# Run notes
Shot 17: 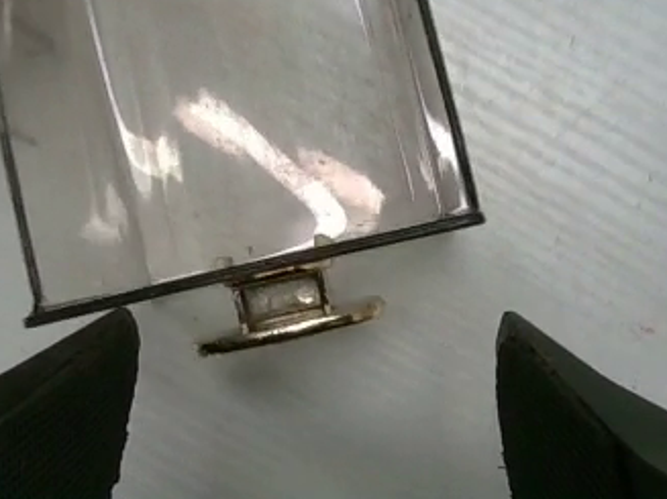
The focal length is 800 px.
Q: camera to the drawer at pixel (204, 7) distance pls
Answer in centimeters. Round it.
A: 20 centimetres
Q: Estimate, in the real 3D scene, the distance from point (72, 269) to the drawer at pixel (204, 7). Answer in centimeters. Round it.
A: 7 centimetres
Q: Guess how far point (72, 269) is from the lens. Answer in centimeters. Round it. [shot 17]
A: 20 centimetres
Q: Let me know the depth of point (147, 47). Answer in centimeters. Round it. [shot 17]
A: 20 centimetres
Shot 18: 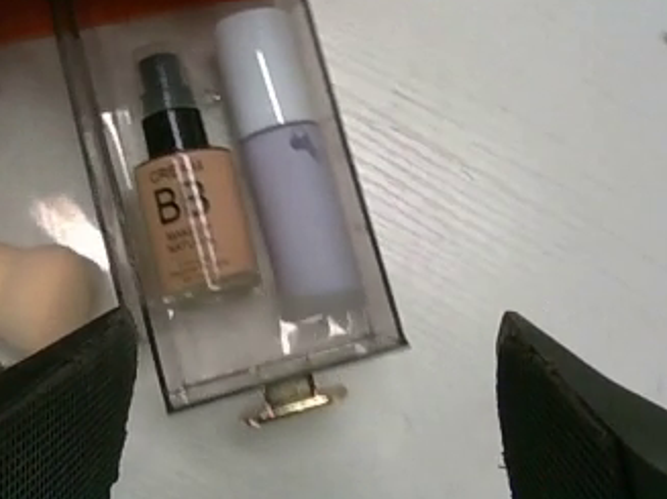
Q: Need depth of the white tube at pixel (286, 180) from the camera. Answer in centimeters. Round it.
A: 29 centimetres
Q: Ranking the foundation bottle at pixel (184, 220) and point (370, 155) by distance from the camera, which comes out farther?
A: point (370, 155)
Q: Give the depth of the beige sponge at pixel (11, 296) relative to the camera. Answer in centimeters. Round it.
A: 27 centimetres
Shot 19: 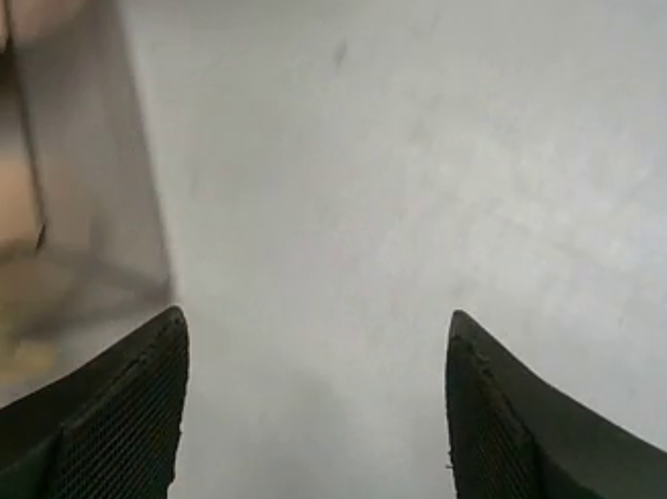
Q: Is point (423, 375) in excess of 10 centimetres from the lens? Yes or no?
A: yes
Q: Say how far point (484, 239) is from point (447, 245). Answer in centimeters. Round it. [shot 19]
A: 1 centimetre
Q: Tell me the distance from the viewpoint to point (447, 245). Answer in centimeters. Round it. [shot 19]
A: 20 centimetres
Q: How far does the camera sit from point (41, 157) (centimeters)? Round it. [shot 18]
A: 31 centimetres
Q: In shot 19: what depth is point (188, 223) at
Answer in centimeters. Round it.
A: 22 centimetres
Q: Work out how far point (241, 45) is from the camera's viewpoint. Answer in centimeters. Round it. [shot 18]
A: 29 centimetres
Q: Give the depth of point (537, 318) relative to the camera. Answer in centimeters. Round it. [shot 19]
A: 19 centimetres
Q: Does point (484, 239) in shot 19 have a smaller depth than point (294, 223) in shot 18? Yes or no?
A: yes
